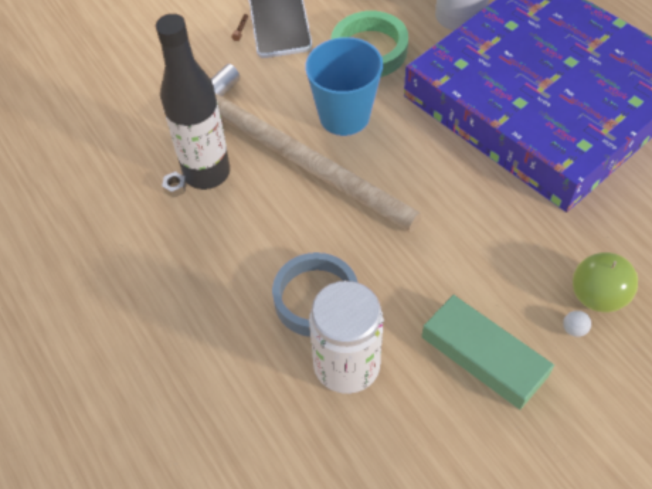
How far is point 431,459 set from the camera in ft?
2.595

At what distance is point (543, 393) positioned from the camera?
827mm

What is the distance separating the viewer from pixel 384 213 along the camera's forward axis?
3.063ft

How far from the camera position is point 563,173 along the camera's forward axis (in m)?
0.910

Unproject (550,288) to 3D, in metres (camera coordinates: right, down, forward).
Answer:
(0.240, 0.048, 0.893)

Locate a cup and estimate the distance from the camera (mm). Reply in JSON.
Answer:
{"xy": [343, 74], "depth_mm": 1023}

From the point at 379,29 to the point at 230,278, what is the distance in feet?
1.387

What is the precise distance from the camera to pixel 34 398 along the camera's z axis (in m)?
0.835

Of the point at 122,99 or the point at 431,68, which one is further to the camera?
the point at 122,99

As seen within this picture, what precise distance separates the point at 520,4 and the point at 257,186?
1.328 ft

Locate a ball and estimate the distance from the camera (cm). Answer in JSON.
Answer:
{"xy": [577, 323], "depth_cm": 84.1}

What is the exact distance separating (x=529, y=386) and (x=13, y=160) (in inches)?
26.82

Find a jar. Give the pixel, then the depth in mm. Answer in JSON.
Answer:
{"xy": [346, 336], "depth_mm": 732}

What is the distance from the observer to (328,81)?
102.3cm

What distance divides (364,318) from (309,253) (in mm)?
175

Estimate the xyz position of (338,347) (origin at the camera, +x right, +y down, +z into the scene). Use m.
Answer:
(0.011, 0.095, 0.745)

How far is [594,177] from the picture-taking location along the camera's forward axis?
0.933 metres

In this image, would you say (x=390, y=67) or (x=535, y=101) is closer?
(x=535, y=101)

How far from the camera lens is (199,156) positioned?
929mm

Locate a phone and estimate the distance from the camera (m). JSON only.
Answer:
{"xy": [278, 16], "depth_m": 1.130}
